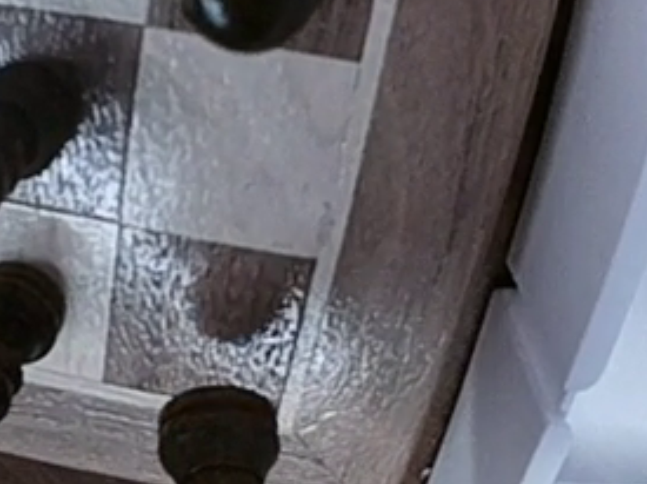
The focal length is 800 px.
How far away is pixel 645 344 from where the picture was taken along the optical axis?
154 mm

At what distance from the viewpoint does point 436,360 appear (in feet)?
0.42

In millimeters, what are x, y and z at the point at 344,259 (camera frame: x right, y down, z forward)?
(3, 3, 120)

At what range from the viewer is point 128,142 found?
0.11 m

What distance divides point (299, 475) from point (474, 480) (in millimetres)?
32

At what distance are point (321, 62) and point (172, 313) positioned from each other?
0.05 meters

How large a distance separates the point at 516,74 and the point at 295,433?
7.0 centimetres

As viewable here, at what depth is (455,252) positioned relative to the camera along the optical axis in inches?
4.74

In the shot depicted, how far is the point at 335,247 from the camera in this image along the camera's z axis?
119mm

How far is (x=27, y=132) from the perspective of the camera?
9.5 centimetres

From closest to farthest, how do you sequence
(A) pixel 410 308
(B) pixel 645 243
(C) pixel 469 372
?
(B) pixel 645 243
(A) pixel 410 308
(C) pixel 469 372

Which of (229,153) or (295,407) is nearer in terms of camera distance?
(229,153)

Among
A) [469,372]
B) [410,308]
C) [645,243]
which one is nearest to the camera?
[645,243]

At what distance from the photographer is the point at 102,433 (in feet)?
0.44

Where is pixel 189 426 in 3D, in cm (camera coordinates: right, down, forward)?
(-1.7, 2.5, 10.4)

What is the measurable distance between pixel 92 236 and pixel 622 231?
0.248 ft

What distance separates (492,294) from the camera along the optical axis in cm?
14.9

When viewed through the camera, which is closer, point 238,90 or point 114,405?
point 238,90

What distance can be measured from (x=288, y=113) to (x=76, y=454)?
75 millimetres

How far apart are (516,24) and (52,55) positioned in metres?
0.06

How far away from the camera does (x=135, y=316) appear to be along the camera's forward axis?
124mm

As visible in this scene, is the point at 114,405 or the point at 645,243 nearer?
the point at 645,243

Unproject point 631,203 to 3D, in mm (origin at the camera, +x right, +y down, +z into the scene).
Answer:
(40, -4, 100)
